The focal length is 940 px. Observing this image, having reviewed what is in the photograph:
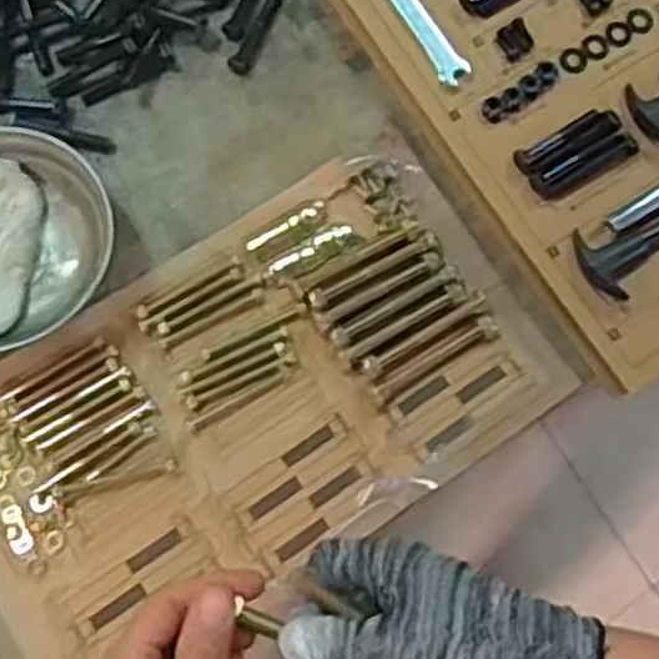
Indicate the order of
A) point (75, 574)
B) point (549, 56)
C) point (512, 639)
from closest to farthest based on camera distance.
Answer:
point (512, 639) → point (75, 574) → point (549, 56)

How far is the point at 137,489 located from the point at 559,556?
34.88 inches

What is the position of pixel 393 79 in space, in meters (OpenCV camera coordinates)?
(0.047, -0.183, 0.675)

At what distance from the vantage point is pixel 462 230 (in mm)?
663

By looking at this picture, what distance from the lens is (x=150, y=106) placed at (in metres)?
0.680

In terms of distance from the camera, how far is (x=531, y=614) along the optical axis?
1.389 feet

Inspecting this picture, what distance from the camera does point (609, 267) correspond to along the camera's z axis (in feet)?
2.067

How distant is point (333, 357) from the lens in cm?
63.6

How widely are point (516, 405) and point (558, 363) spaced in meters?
0.041

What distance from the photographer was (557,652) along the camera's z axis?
0.413 m

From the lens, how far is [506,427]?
0.631m

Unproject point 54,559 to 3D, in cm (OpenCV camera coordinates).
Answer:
(-17.3, 14.4, 60.6)

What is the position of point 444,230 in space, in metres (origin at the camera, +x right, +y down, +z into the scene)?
(0.082, -0.071, 0.664)

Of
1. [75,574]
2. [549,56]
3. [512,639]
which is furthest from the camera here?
[549,56]

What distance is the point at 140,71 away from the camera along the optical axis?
66.3 cm

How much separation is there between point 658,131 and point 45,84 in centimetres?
44.2

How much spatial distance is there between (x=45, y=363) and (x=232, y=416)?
0.128 metres

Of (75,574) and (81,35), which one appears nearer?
(75,574)

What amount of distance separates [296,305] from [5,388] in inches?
7.79

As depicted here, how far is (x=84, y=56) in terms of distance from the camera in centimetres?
67.3

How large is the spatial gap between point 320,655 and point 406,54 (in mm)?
423

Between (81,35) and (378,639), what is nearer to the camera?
(378,639)
